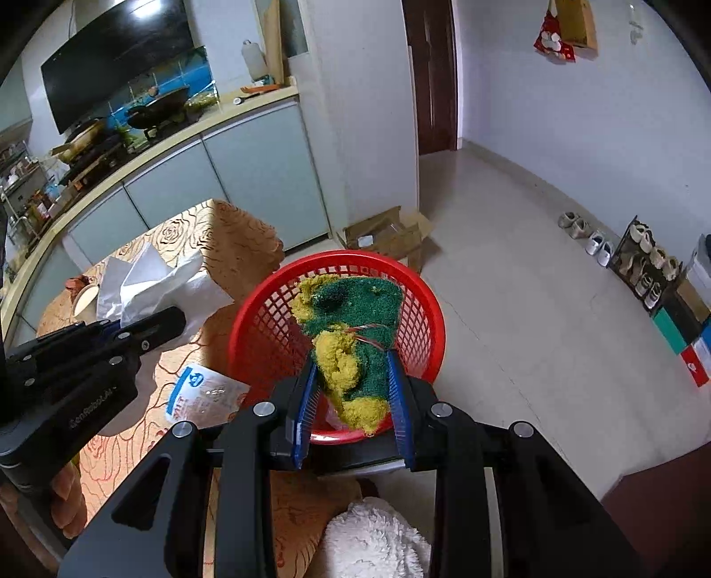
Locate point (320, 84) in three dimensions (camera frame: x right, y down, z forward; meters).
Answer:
(-0.092, -0.584, 0.603)

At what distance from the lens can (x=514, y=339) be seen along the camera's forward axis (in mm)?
881

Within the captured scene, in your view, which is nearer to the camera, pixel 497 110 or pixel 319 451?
pixel 319 451

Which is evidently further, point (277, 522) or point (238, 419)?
point (277, 522)

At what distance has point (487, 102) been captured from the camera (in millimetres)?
1444

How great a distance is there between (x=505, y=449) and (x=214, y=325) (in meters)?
0.303

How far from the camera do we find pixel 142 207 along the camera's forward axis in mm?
799

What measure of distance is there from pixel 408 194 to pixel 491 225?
0.575m

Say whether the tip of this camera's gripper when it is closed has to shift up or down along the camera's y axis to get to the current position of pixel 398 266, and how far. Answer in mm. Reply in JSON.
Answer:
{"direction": "up", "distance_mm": 63}

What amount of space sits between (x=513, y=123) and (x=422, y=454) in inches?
80.99

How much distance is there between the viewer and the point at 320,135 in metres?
0.817

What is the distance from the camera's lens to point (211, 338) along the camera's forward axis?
0.269 meters

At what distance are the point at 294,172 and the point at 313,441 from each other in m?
1.062

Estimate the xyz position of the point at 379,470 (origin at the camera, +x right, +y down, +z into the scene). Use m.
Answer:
(0.044, 0.297, 0.385)

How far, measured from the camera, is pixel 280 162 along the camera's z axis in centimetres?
97.2

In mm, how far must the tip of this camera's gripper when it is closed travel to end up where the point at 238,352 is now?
165

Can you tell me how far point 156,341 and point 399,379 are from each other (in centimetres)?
12.4

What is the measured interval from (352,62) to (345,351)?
82.5 cm

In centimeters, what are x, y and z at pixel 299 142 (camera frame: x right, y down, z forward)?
(-21.0, -58.5, 94.4)

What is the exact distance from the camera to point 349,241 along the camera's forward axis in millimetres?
1036

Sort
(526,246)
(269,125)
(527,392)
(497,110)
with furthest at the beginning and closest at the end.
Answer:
(497,110) > (526,246) > (269,125) > (527,392)

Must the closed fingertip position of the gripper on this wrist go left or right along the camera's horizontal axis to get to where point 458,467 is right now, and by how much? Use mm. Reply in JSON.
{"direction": "right", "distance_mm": 24}

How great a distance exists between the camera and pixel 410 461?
0.065m

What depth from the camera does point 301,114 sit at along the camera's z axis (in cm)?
86.2

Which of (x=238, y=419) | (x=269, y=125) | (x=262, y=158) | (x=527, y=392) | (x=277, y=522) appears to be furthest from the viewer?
(x=262, y=158)

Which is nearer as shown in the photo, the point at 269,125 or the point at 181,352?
the point at 181,352

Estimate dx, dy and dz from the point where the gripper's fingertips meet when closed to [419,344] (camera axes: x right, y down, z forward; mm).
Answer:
(70, 20, 155)
